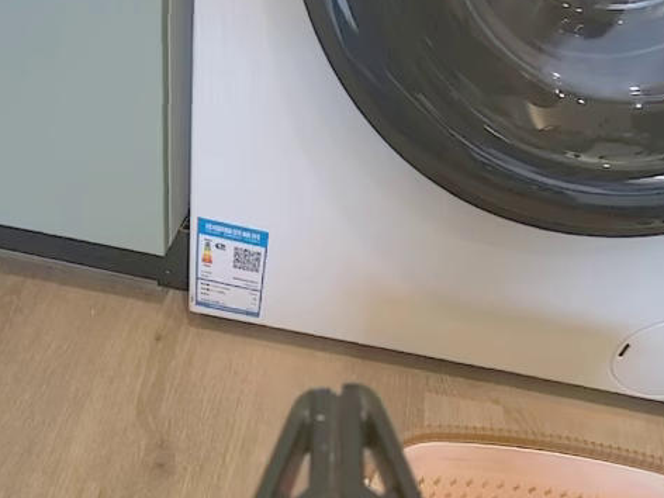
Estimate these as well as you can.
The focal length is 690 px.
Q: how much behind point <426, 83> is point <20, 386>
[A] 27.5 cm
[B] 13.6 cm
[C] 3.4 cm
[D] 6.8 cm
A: B
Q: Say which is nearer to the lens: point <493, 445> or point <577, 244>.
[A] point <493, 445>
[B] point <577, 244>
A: A
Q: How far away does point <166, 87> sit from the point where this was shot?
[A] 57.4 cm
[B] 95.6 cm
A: A
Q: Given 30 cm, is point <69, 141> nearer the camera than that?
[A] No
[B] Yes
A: A
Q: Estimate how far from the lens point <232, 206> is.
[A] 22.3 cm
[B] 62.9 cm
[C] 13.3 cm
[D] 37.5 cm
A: B
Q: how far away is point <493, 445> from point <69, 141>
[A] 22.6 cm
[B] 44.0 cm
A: B
